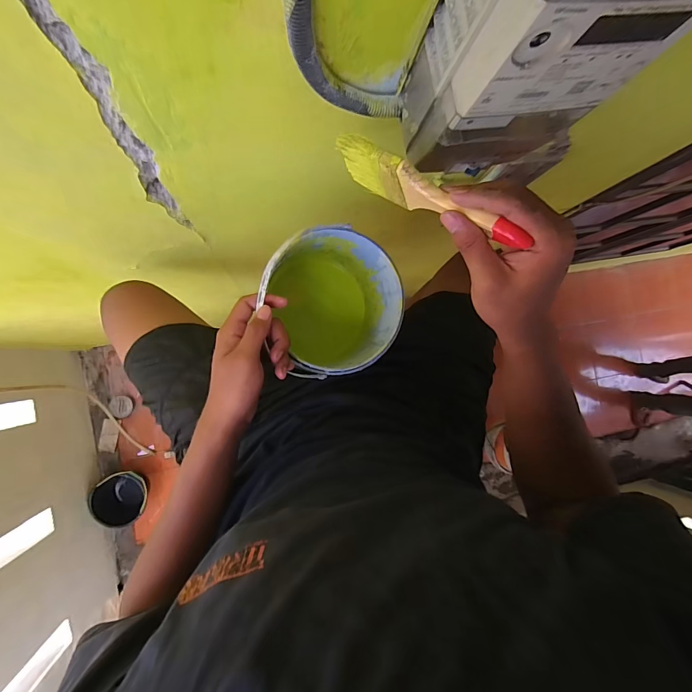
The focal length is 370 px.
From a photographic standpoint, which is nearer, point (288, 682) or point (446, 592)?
point (288, 682)

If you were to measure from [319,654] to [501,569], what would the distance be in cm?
11.4

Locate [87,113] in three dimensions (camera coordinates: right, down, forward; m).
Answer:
(-0.236, -0.212, 0.335)

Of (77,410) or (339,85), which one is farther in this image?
(77,410)

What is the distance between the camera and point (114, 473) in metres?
2.02

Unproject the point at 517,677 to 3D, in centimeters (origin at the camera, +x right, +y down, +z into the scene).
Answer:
(7.7, 14.9, 16.5)

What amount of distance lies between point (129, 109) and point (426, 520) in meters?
0.44

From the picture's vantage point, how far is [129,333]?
0.67m

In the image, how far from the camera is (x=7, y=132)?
13.68 inches

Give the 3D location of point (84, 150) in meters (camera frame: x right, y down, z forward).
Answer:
(-0.277, -0.207, 0.388)

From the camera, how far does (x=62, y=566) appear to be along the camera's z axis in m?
1.52

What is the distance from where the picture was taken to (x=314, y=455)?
39.3 centimetres

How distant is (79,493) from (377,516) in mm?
2080

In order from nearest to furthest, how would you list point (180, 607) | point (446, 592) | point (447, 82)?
point (446, 592)
point (180, 607)
point (447, 82)

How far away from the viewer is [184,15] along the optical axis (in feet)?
0.86

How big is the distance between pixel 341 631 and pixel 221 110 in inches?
17.29

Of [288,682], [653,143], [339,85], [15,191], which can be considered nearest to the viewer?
[288,682]

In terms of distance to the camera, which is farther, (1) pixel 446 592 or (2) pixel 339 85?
(2) pixel 339 85

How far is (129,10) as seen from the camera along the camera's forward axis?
0.825ft

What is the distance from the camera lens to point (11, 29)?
24.5cm

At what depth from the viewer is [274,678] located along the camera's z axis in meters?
0.18

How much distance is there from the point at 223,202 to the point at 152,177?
11.1 centimetres

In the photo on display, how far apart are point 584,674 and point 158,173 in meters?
0.58
